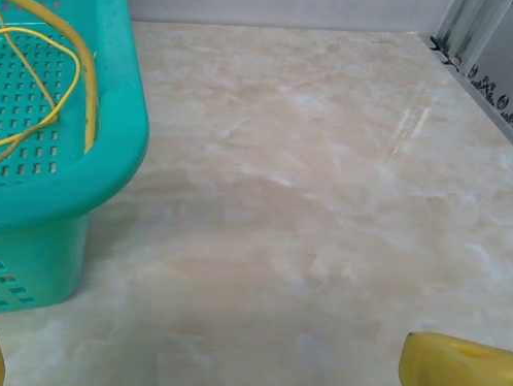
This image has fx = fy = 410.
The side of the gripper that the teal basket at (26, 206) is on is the left.
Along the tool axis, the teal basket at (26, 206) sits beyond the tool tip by 0.015 m.
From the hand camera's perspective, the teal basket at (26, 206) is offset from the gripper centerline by 0.030 m up.
